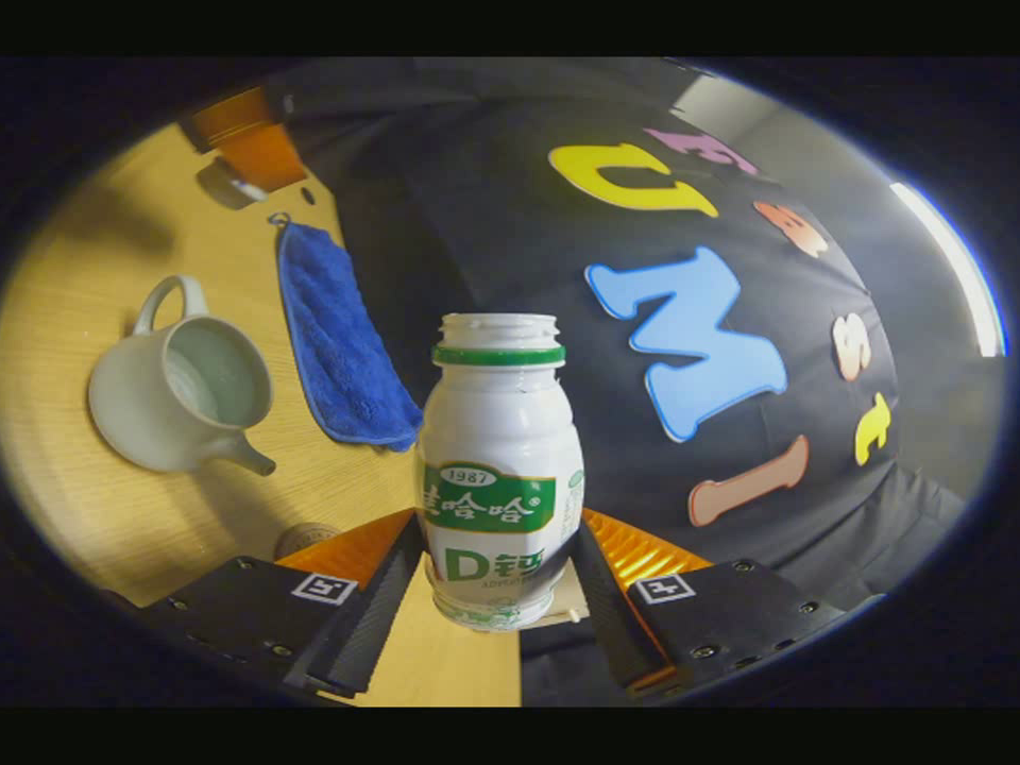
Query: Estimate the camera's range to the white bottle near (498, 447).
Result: It's 9.8 cm away.
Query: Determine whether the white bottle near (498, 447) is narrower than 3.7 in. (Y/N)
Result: Y
